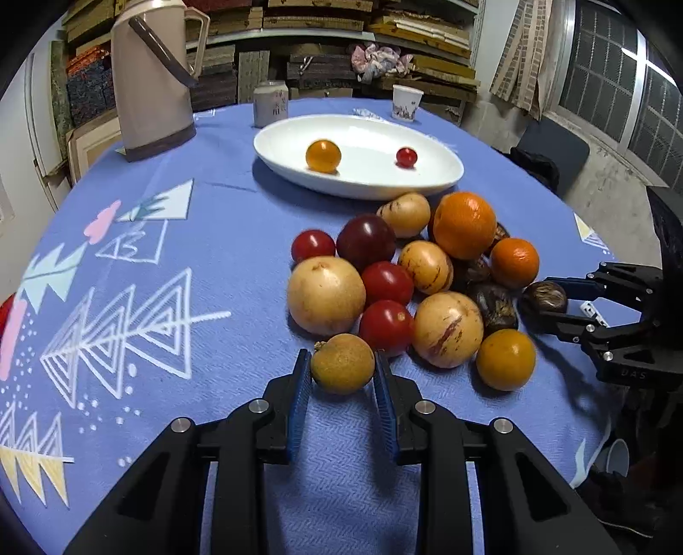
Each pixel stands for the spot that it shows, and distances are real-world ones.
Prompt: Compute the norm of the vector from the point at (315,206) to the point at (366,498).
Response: around 0.231 m

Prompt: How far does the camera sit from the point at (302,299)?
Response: around 0.134 m

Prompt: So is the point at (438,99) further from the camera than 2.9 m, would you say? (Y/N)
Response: N

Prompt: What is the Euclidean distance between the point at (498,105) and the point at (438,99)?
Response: around 0.424 m

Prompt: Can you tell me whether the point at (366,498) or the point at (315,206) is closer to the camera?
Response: the point at (366,498)

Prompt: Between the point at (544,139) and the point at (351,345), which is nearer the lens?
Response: the point at (351,345)

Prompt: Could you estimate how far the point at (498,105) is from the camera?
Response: around 1.163 m

